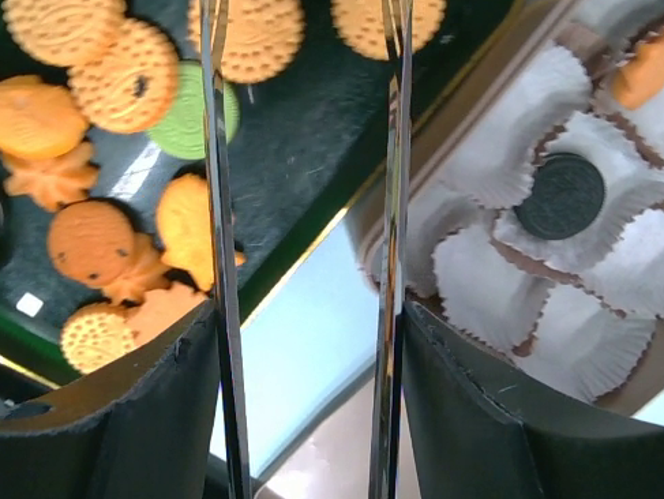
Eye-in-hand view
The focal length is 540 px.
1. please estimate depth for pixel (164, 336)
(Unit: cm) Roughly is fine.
11 centimeters.
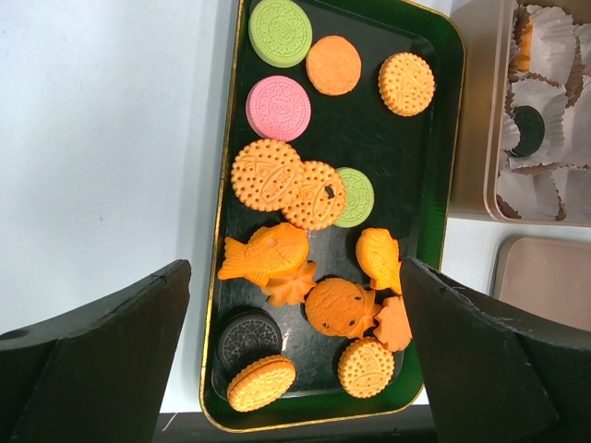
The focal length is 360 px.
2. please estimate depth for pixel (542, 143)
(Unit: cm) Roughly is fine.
34 centimeters.
